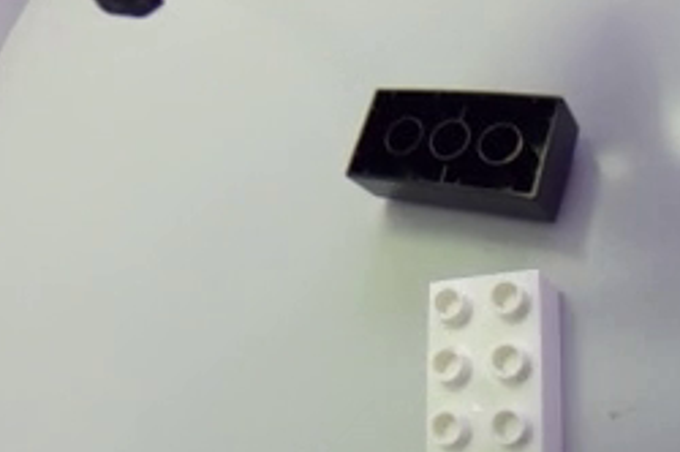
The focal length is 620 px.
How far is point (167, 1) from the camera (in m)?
0.32
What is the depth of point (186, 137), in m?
0.27
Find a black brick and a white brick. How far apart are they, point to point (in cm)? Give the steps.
Black brick: at (463, 151), depth ~ 17.1 cm
White brick: at (490, 396), depth ~ 16.5 cm
Difference in the image plane ~ 6.9 cm
Depth difference = 17.1 - 16.5 = 0.6 cm
Total distance = sqrt(difference in the image plane**2 + depth difference**2) = sqrt(6.9**2 + 0.6**2) = 6.9 cm
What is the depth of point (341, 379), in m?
0.20
